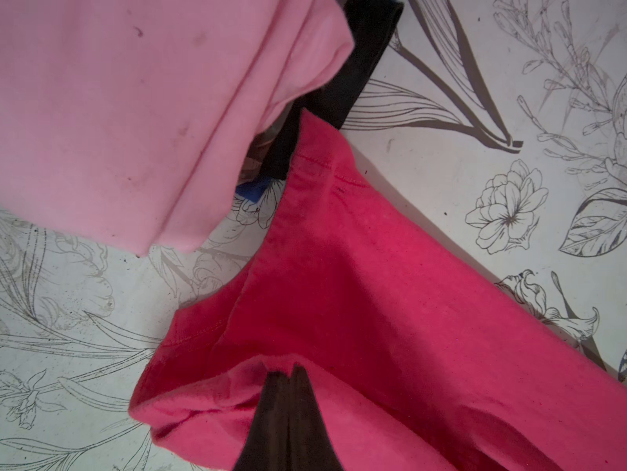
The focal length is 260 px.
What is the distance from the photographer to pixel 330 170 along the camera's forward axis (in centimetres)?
14.7

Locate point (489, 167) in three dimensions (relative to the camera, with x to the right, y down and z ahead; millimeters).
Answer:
(123, -45, 197)

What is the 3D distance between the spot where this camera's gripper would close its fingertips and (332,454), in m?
0.038

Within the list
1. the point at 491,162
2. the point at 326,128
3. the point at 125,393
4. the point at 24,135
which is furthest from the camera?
the point at 491,162

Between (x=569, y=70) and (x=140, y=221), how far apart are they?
0.944ft

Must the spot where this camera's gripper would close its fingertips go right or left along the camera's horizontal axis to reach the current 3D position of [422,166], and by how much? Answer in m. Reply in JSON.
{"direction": "right", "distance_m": 0.082}

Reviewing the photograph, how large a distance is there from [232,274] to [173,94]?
111 millimetres

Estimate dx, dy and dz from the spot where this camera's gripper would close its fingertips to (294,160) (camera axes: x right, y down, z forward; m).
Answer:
(-0.003, -0.088, 0.050)

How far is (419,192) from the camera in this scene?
7.47 inches

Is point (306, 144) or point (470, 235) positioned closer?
point (306, 144)

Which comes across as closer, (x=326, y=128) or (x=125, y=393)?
(x=326, y=128)

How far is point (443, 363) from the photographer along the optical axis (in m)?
0.203

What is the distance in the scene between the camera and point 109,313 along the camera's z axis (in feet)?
0.525

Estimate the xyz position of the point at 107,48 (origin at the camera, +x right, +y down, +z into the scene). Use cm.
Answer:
(-6.5, -5.5, 7.6)

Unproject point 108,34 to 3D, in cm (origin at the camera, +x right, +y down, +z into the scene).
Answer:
(-6.4, -5.8, 7.5)

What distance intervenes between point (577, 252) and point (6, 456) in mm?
420

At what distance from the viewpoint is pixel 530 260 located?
211 millimetres

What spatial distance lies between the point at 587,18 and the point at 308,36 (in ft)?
0.762

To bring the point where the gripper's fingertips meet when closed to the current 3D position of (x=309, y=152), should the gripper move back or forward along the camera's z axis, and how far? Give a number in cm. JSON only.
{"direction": "forward", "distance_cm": 4.8}

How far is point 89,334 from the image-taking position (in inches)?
6.26

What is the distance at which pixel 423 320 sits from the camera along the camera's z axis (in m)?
0.196

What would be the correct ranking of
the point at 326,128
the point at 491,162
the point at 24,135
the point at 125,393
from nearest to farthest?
the point at 24,135, the point at 326,128, the point at 125,393, the point at 491,162

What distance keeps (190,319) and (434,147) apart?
196 millimetres

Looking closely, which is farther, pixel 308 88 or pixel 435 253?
pixel 435 253

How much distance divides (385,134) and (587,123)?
0.152 metres

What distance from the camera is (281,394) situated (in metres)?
0.078

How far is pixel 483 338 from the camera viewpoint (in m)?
0.204
